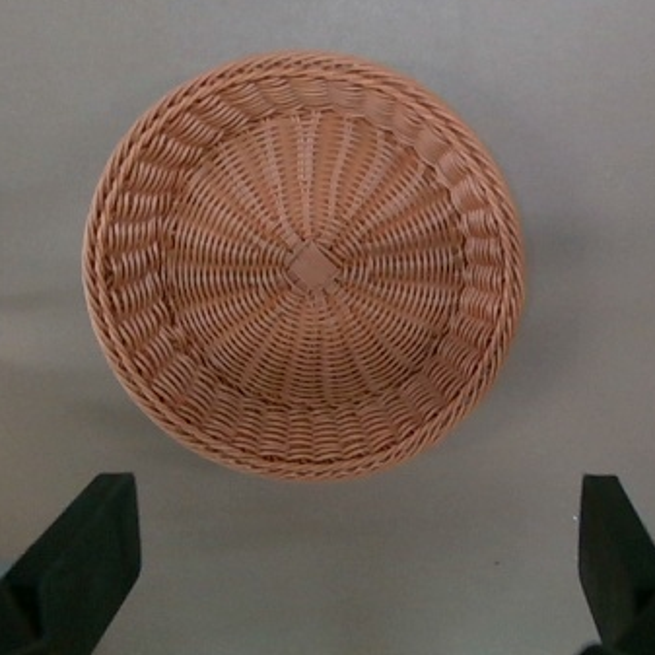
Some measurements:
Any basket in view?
yes
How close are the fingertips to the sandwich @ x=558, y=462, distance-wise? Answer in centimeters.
not in this picture
